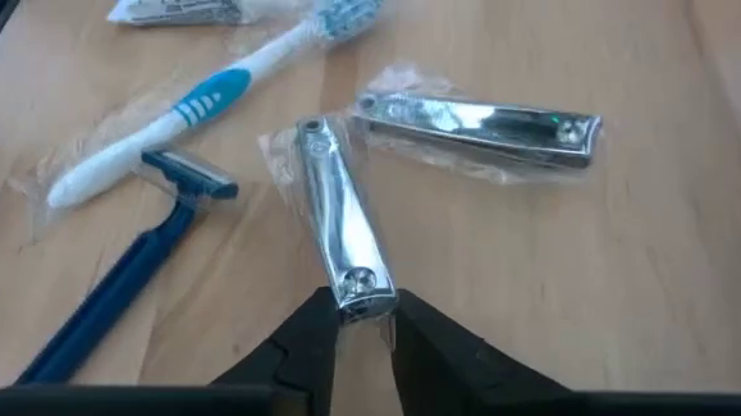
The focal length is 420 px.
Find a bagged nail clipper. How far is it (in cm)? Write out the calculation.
Pixel: (508, 145)
Endpoints: (357, 98), (592, 162)
Size in pixels = sqrt((592 - 357)**2 + (162 - 98)**2) = 244 px
True size ~ 8.2 cm
Distance from the camera = focal length * true size / size in pixels = 420 * 8.2 / 244 = 14.1 cm
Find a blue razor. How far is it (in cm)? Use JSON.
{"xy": [201, 181], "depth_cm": 14.0}
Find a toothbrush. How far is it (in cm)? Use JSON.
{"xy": [204, 97], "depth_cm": 16.4}
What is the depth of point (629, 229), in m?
0.122
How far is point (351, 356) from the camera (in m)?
0.120
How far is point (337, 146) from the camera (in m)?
0.131
